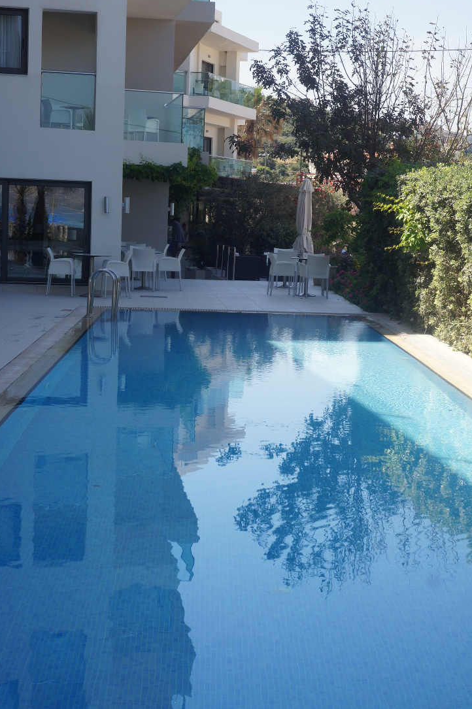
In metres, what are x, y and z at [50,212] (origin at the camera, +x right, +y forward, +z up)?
(-3.67, 13.56, 2.81)

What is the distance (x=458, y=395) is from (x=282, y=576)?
4432 mm

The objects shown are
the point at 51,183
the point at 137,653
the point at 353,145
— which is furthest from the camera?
the point at 353,145

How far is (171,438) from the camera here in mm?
5766

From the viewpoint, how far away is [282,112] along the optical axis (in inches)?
714

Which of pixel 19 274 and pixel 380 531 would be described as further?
pixel 19 274

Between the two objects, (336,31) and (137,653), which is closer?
(137,653)

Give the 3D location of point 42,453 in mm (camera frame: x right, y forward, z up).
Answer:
(-1496, 5273, -767)

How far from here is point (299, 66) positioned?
58.0 feet

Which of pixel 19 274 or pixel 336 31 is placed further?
pixel 336 31

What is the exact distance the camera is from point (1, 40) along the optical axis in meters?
13.1

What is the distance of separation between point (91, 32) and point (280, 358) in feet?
30.9

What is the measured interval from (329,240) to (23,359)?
956 centimetres

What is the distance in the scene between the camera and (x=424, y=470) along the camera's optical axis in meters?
5.28

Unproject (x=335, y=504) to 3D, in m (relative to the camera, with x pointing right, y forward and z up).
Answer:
(0.67, 4.60, -1.01)

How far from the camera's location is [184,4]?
1569 centimetres

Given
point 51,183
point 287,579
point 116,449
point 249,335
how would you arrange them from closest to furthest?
point 287,579
point 116,449
point 249,335
point 51,183

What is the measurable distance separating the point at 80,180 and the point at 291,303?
4.79 m

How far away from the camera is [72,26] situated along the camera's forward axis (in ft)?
46.9

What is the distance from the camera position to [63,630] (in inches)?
119

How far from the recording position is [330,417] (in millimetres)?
6536

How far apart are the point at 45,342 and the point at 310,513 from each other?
5433mm

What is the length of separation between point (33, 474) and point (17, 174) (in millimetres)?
9816
